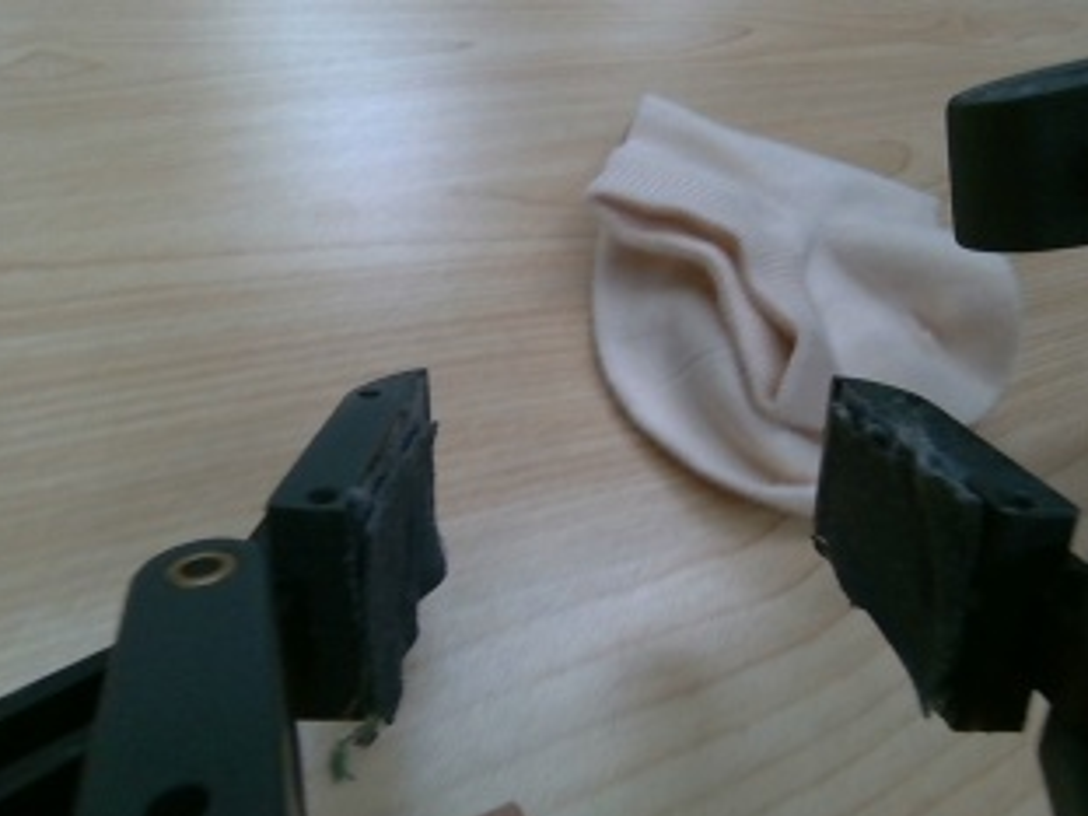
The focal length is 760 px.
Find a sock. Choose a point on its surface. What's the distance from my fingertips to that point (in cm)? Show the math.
Where the fingertips would meet: pixel (617, 471), depth ≈ 11.4 cm
Sock: pixel (792, 323), depth ≈ 13.6 cm
Forward = object depth − fingertip depth = 13.6 − 11.4 = 2.2 cm
Right of the fingertips ≈ 3.3 cm
Down from the fingertips ≈ -2.5 cm
Total distance = √(forward² + right² + down²) = √(2.2² + 3.3² + (-2.5)²) = 4.7 cm
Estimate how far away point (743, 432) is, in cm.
13.7
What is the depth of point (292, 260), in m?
0.151
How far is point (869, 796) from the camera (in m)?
0.115
